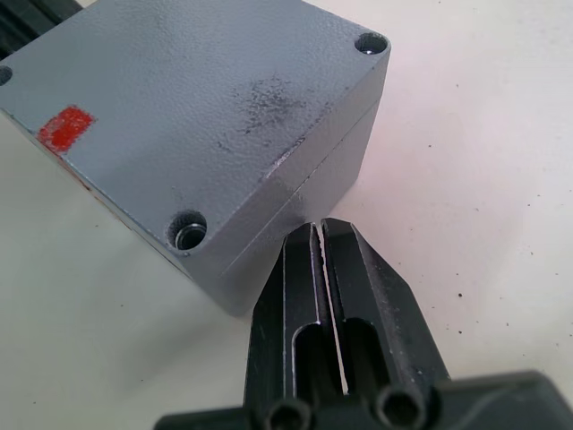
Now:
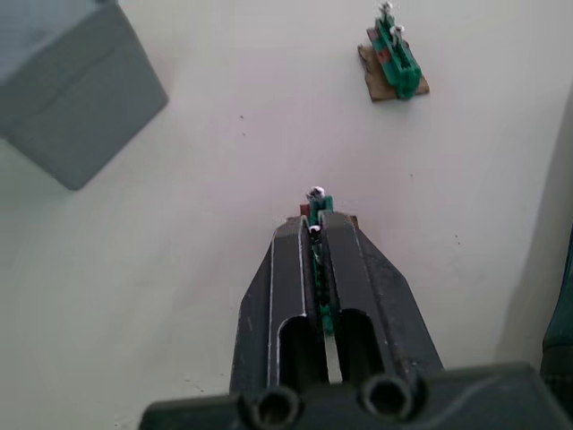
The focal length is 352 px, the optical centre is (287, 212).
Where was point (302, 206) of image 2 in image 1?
moved
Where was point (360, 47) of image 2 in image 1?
out of view
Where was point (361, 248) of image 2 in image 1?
on the gripper
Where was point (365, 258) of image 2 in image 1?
on the gripper
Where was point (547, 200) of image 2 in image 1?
out of view
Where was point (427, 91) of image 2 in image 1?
out of view
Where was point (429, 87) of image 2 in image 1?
out of view
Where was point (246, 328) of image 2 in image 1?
on the gripper
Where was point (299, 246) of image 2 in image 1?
on the gripper
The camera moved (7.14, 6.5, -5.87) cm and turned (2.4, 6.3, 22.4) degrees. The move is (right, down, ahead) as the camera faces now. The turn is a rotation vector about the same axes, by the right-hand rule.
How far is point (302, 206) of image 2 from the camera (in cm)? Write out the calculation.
In image 1: it moved, so can't triangulate
Estimated depth ~ 13.4 cm
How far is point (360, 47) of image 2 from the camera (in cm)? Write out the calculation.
In image 1: out of view, so can't triangulate
Estimated depth ~ 17.9 cm
